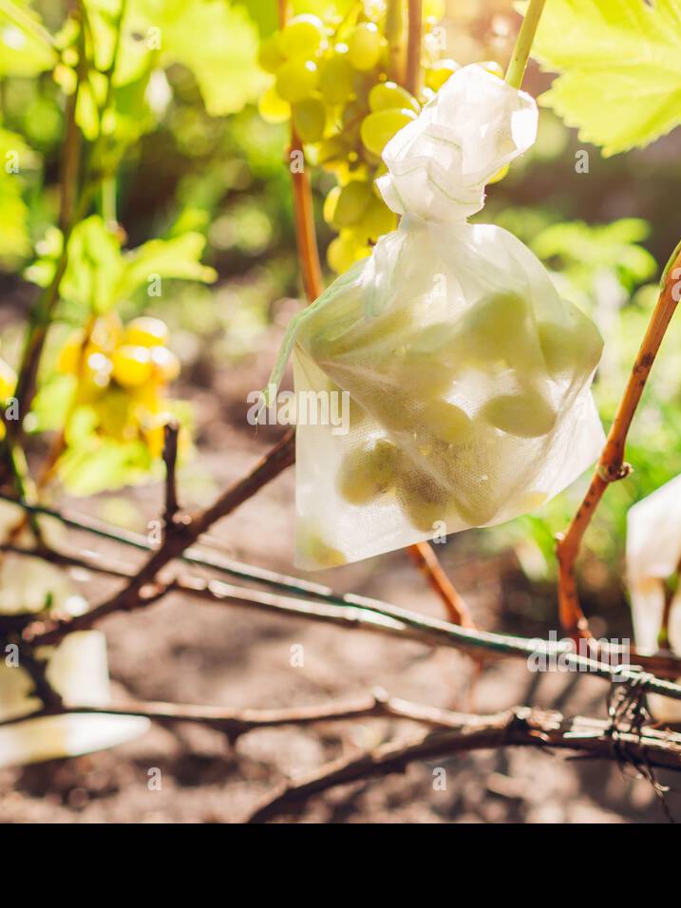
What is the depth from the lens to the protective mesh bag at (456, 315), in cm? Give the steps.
Edge pixels: (465, 65), (465, 531)
Real size across the line of sight ≈ 22.9 cm
Size in the image = 531 - 65 = 466 px
Focal length ≈ 820 px
Depth = focal length * real size / size in the image = 820 * 22.9 / 466 = 40.3 cm
